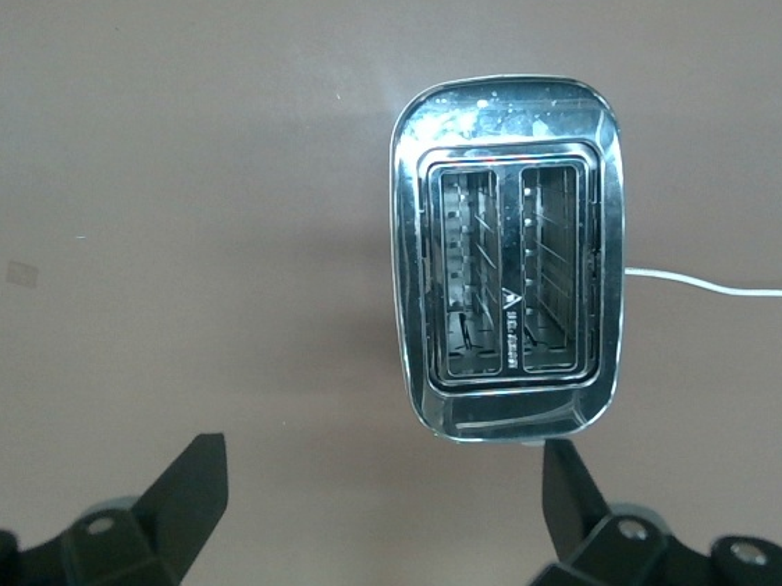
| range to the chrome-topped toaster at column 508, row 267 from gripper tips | 0.212 m |
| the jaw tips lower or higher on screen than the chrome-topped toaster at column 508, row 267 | lower |
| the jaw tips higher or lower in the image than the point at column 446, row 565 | higher |
